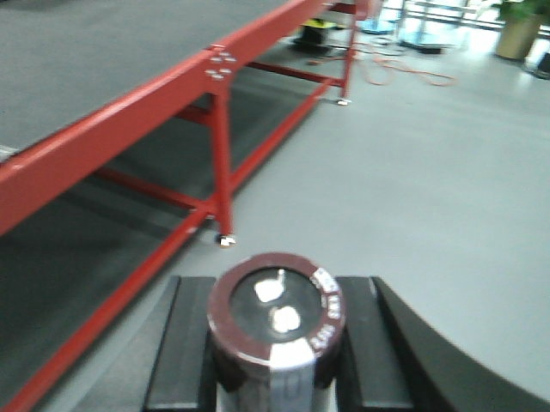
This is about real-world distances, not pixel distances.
(1) So how far is the point at x=243, y=275 from the point at x=51, y=108? Answer in a sentence.
Solution: Taking depth into account, the point at x=243, y=275 and the point at x=51, y=108 are 37.2 inches apart.
(2) So how far is the point at x=32, y=38 from the point at x=16, y=190? Answer in a sentence.
Solution: Taking depth into account, the point at x=32, y=38 and the point at x=16, y=190 are 30.3 inches apart.
(3) So how far is the point at x=449, y=231 from the point at x=132, y=73? Answer in a sentence.
Solution: Taking depth into account, the point at x=449, y=231 and the point at x=132, y=73 are 51.1 inches apart.
(4) Estimate depth: the point at x=132, y=73. Answer in a sentence.
Solution: The z-distance from the camera to the point at x=132, y=73 is 42.1 inches.
(5) Depth reading at the point at x=16, y=190? Answer in a sentence.
Solution: From where the picture was taken, the point at x=16, y=190 is about 26.3 inches away.
(6) is the point at x=32, y=38 further away than 40 inches from cam
Answer yes or no.
Solution: yes
